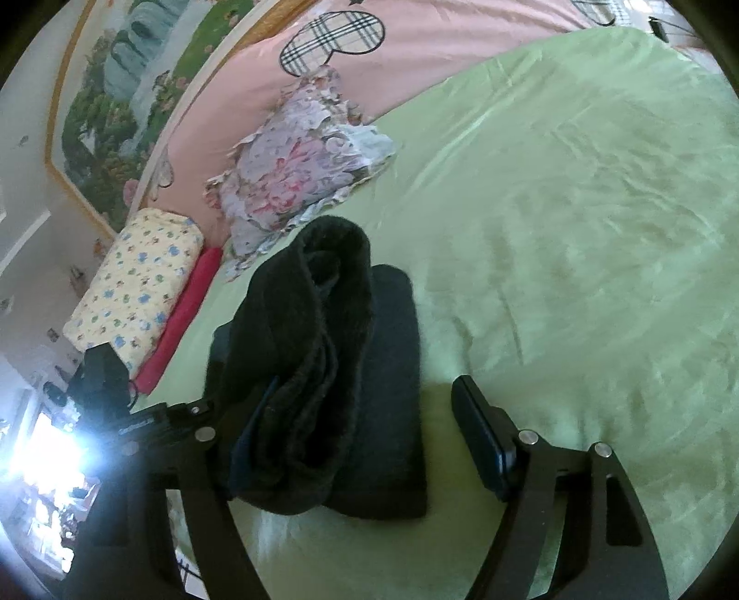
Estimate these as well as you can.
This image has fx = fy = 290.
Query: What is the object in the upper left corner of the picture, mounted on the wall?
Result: A framed landscape picture
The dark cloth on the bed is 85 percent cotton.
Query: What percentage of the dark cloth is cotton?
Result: The dark cloth is 85 percent cotton.
Query: How far away does the surface at (453, 525) sit from the point where this was shot (cm)? Digits only.
Result: 7.6
Query: Which one is deeper in the image, the yellow patterned pillow at (139, 277) or the point at (324, 360)?
Result: yellow patterned pillow
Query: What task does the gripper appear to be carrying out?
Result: Handling or folding dark fabric
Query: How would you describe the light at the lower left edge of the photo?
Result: It is very bright and overexposed, with a glare that washes out the detail there.
Query: Give the depth of the red bolster at (185, 314) relative to the camera. I need it in cm. Digits only.
Result: 62.9
Query: Camera distance of the surface at (396, 77) (cm)? Digits only.
Result: 39.3
